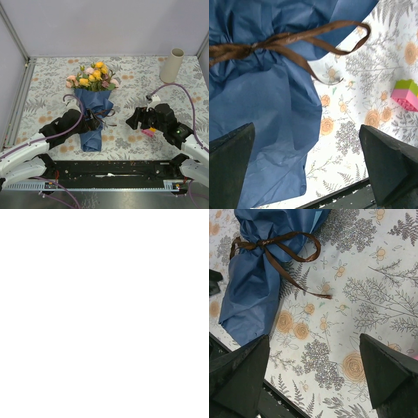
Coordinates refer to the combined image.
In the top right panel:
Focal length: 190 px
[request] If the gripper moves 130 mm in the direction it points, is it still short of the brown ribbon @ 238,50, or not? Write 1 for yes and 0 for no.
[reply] 0
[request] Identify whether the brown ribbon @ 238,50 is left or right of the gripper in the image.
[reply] Left.
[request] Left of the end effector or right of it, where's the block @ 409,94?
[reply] Right.
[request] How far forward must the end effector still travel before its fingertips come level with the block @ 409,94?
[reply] 157 mm.
